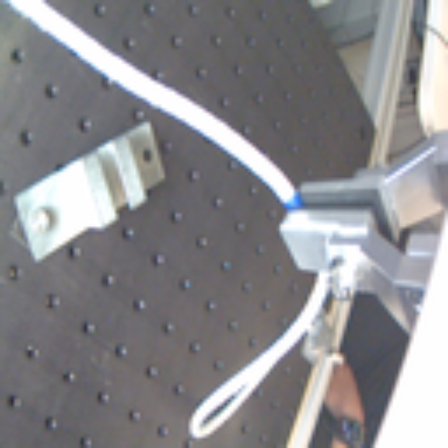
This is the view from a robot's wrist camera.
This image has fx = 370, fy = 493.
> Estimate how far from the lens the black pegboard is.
around 21.7 cm
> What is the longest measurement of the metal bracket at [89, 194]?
around 8.8 cm
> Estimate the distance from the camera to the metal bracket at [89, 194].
around 18.3 cm
